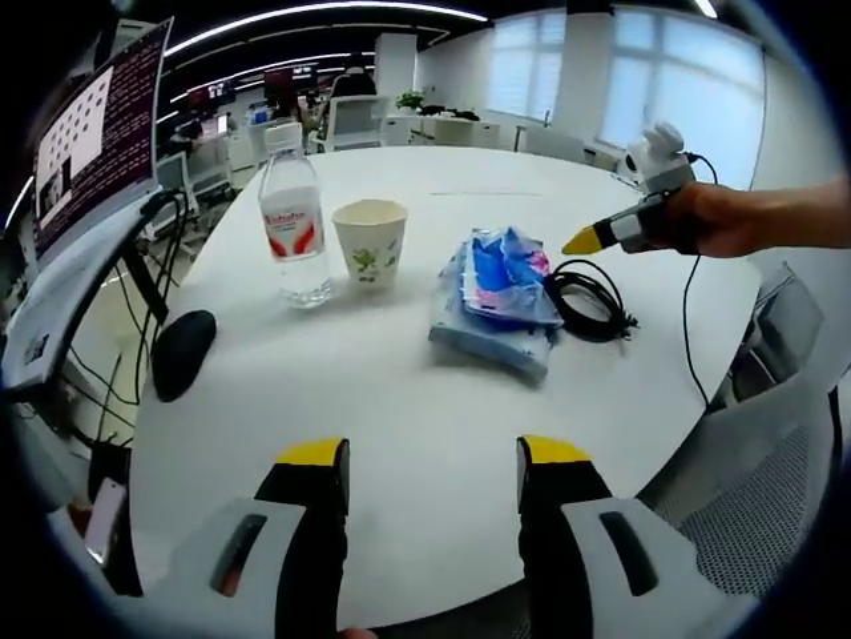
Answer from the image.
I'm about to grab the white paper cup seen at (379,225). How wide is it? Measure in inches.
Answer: Roughly 2.4 inches
